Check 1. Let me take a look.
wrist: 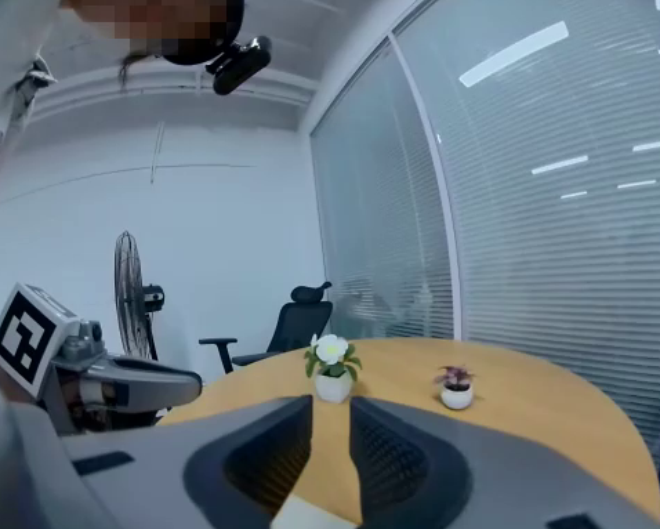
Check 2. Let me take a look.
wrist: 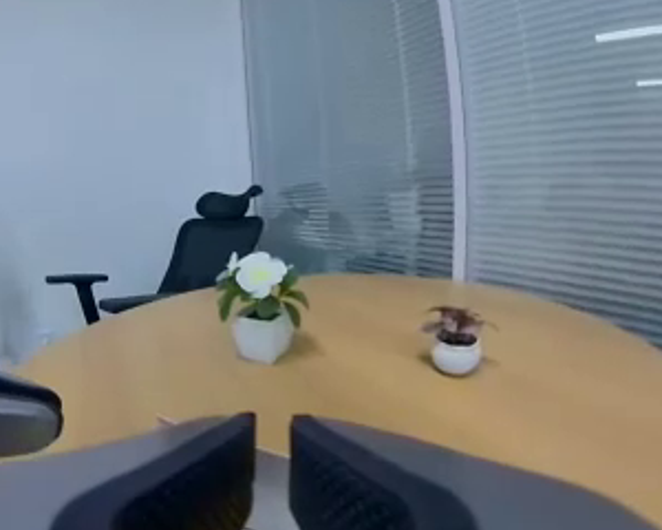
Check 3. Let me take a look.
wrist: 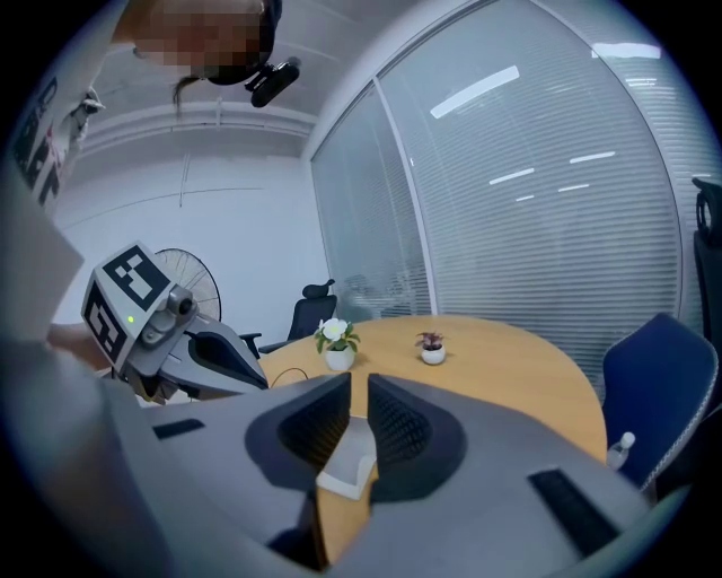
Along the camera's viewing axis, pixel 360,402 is 1 foot out.
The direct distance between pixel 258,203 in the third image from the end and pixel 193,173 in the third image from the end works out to 2 feet.
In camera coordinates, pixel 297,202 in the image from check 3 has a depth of 6 feet.
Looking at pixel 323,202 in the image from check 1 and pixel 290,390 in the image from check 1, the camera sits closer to pixel 290,390 in the image from check 1.
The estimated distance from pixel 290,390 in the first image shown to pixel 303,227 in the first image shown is 5 feet.
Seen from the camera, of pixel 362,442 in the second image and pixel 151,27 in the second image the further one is pixel 151,27 in the second image.
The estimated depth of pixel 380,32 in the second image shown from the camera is 3 feet.
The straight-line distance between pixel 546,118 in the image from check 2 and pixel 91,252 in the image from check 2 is 6 feet.
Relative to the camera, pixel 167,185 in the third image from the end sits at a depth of 5 feet.
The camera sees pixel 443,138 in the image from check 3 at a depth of 2 feet.
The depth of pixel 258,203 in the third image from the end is 6 feet.
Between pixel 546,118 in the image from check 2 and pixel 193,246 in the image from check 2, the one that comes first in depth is pixel 546,118 in the image from check 2.
